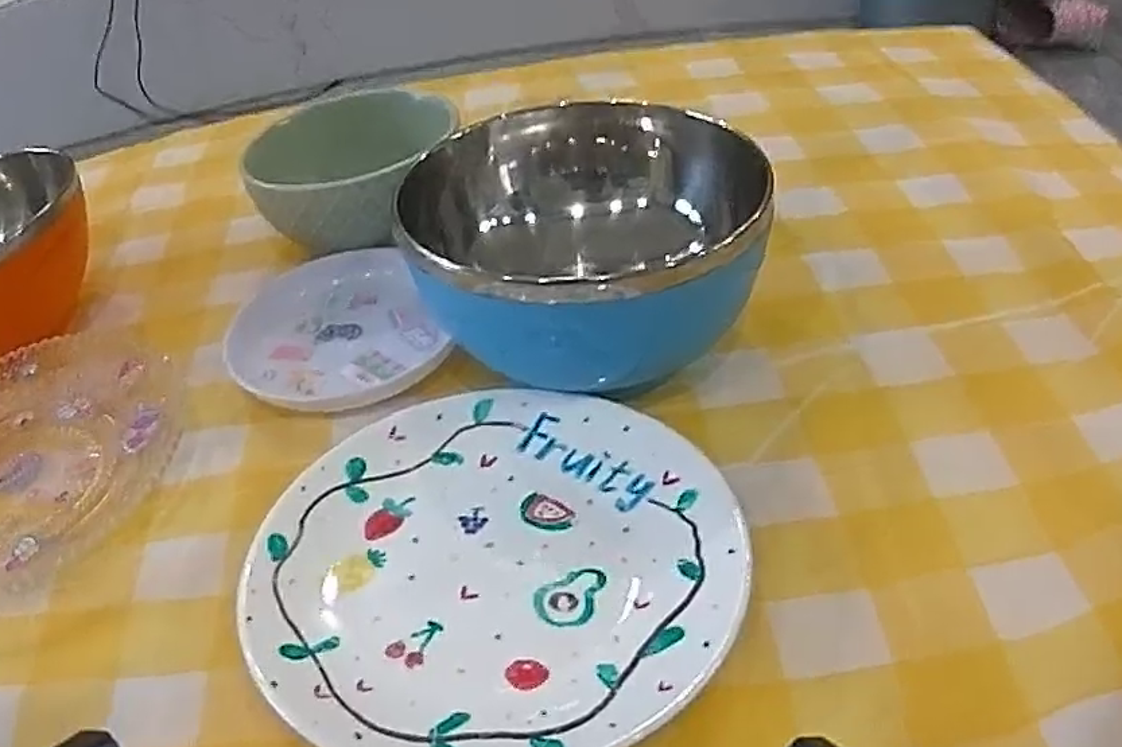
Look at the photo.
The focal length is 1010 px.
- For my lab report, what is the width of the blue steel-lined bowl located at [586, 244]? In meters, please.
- It measures about 0.111 meters.
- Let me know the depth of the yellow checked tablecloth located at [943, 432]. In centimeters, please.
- Close to 30.2 centimeters.
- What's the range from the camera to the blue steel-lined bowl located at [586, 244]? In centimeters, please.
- It's about 34.3 centimeters away.
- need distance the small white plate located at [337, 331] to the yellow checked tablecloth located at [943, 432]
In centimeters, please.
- About 22.6 centimeters apart.
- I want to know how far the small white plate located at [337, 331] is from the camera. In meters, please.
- I'd say 0.388 meters.
